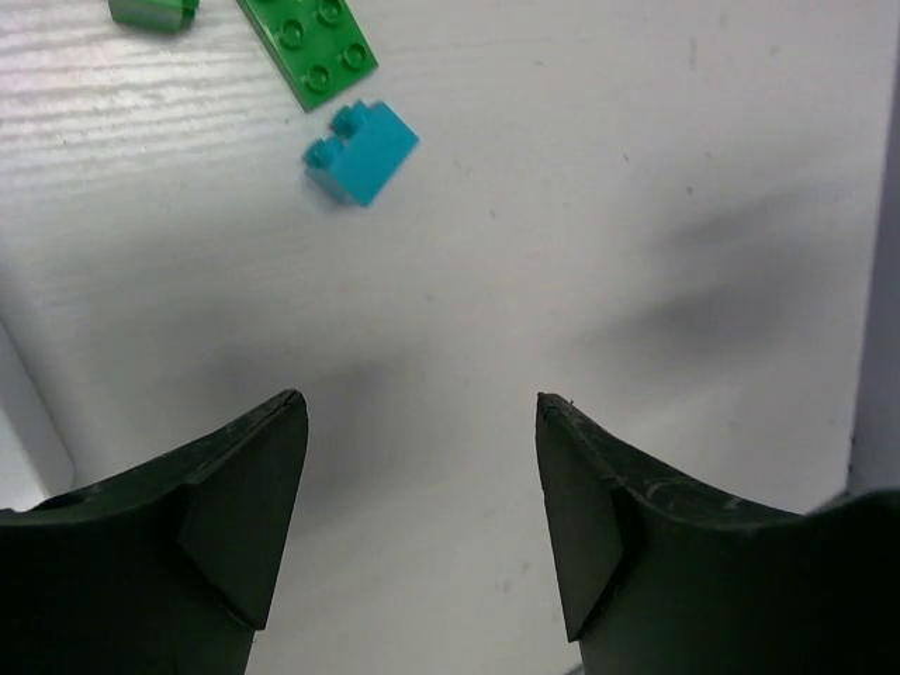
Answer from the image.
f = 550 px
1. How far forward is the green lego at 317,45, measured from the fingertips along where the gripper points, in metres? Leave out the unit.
0.123
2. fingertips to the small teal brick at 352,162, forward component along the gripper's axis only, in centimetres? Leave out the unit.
8.7
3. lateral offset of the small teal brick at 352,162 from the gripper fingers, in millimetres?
left: 25
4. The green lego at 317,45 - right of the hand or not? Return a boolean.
false
